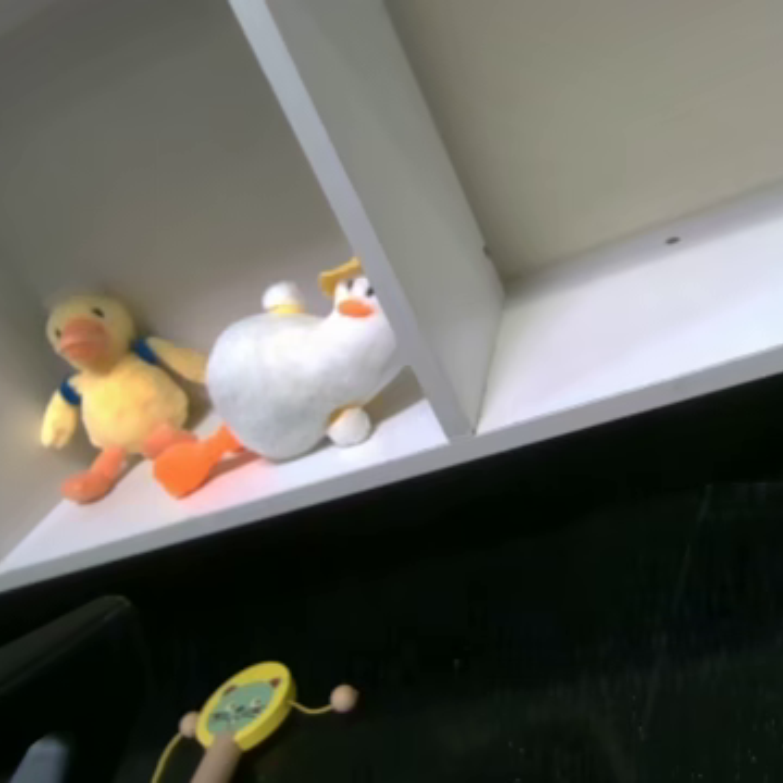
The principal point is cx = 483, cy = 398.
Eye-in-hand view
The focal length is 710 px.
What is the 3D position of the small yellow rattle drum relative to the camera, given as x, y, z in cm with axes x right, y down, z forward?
(-11.2, 14.8, 34.0)
